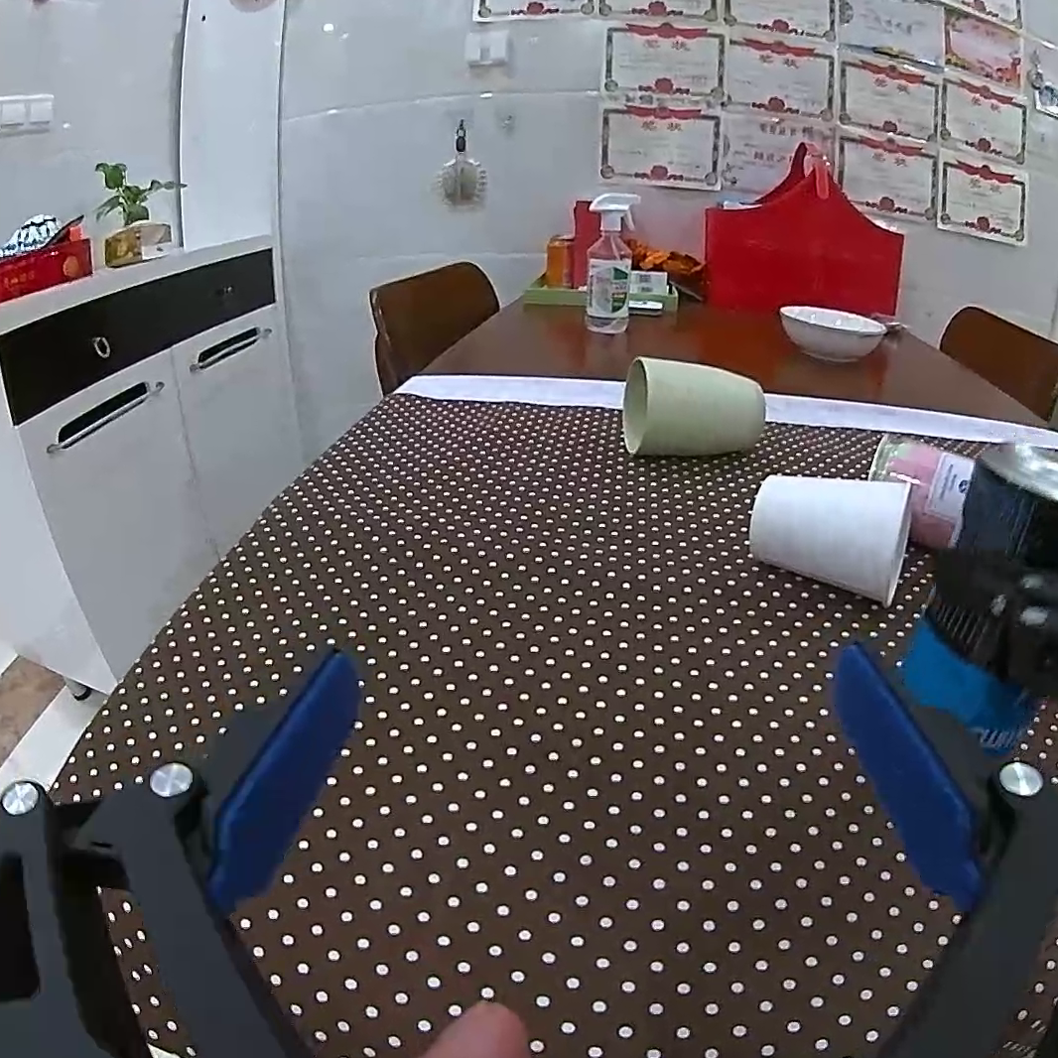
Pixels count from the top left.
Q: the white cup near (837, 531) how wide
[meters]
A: 0.057 meters
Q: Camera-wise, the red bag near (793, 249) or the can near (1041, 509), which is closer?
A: the can
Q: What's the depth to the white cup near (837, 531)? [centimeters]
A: 31.2 centimeters
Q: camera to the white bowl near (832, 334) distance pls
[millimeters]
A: 811 millimeters
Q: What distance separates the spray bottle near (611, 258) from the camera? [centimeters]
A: 88.3 centimeters
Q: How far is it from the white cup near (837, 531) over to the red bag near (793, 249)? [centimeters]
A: 98.4 centimeters
